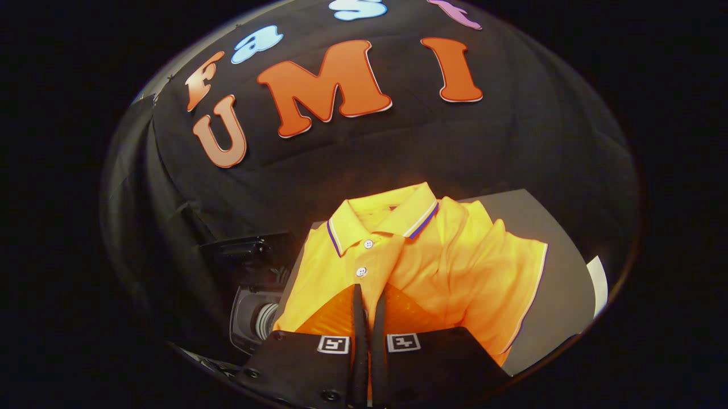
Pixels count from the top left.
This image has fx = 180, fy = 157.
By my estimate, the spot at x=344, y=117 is 50 centimeters from the camera.
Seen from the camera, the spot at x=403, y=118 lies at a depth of 49 centimeters.
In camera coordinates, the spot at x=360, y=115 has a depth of 49 centimeters.
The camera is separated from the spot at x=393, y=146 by 56 centimeters.
